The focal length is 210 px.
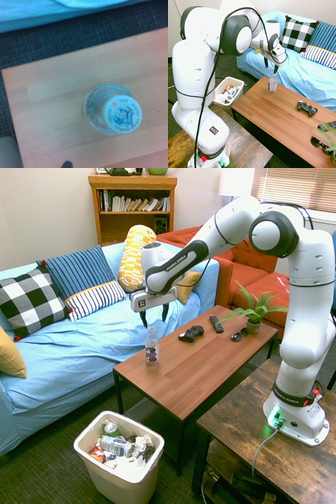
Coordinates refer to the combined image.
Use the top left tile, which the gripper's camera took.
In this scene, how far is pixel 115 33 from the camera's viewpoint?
92.0 cm

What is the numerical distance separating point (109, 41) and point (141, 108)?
1.936ft

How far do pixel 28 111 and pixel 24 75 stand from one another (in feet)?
0.210

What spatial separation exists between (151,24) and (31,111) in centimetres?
75.2

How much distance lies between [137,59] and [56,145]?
0.205 m

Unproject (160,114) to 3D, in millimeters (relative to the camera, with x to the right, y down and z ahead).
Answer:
(132, 53, 373)

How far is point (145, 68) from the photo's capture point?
0.377 meters

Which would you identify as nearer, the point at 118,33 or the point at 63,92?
the point at 63,92

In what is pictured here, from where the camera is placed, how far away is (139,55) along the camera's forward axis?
0.378 m

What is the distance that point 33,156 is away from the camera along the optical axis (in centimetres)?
35.7

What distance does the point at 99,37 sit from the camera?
0.913 meters

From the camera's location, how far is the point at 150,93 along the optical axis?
375 millimetres

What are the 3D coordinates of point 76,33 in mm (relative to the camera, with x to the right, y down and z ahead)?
(-32, -216, 909)

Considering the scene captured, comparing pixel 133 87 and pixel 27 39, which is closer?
pixel 133 87

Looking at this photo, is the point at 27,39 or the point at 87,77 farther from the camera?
the point at 27,39

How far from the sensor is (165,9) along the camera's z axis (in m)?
0.944

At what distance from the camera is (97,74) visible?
0.373 meters

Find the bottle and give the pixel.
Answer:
(112,112)
